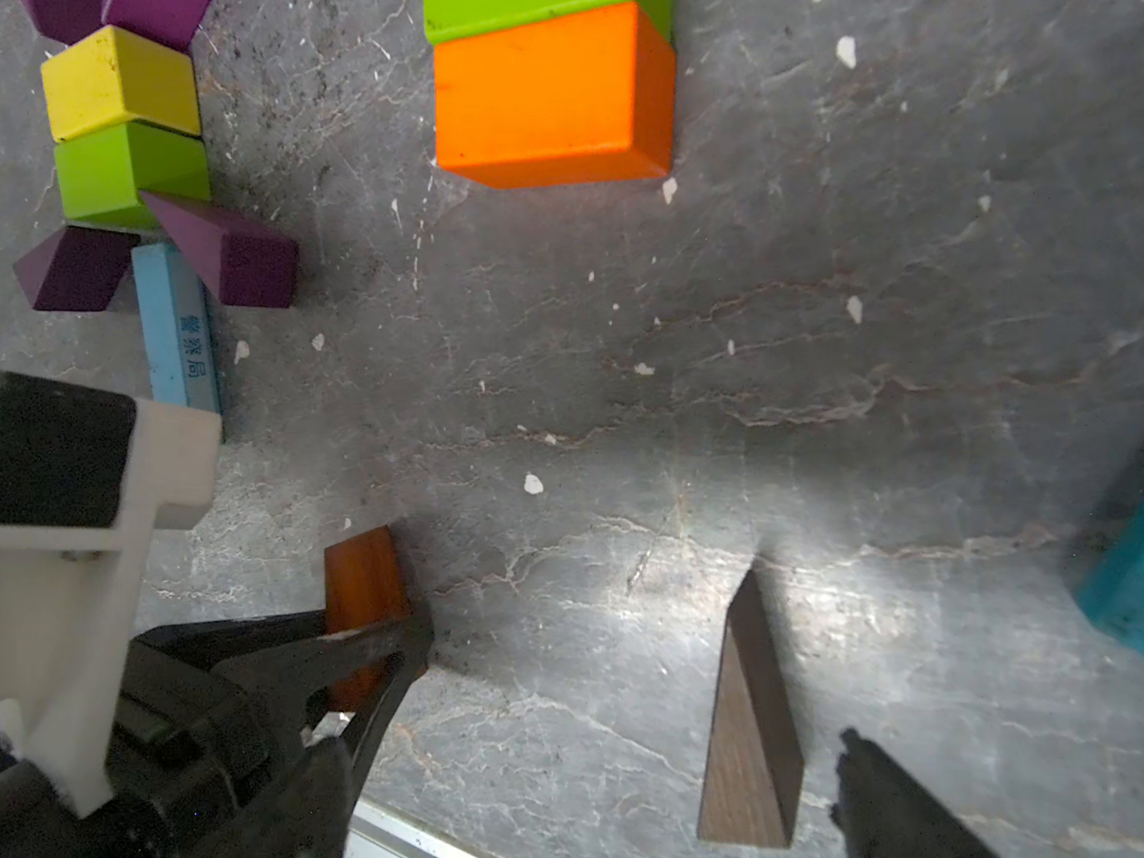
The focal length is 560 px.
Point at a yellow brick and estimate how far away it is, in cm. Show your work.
Position in the image: (118, 79)
Opposite edges: (44, 85), (192, 79)
Span in the image = √((192 − 44)² + (85 − 79)²) = 148 px
Actual span ≈ 6.2 cm
Distance = focal length × actual span / span in the image = 560 × 6.2 / 148 = 23.5 cm
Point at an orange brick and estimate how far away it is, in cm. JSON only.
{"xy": [558, 90], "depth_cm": 13.7}
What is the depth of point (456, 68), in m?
0.149
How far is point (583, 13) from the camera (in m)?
0.131
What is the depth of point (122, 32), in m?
0.215
